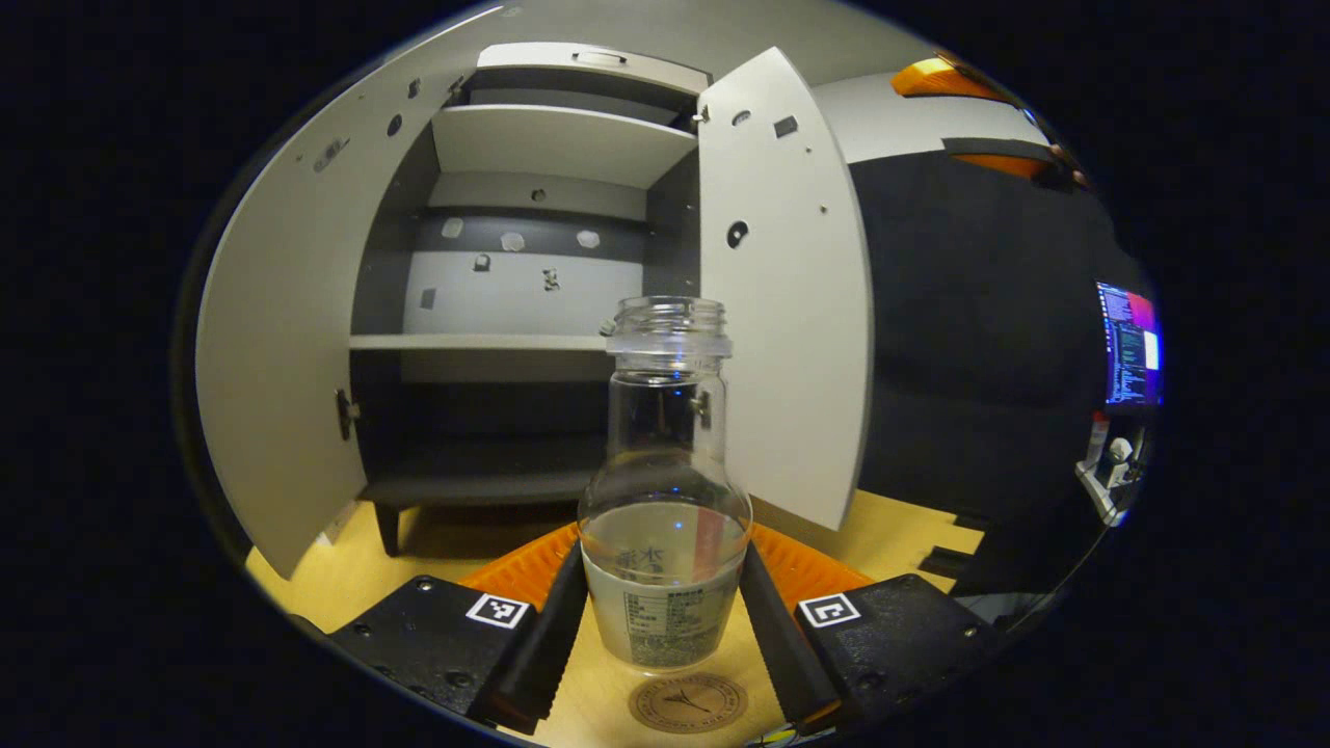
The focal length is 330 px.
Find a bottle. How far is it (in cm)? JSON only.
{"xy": [662, 510], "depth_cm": 9.4}
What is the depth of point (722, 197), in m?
0.385
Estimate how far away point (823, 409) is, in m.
0.266
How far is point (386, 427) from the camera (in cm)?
36.1
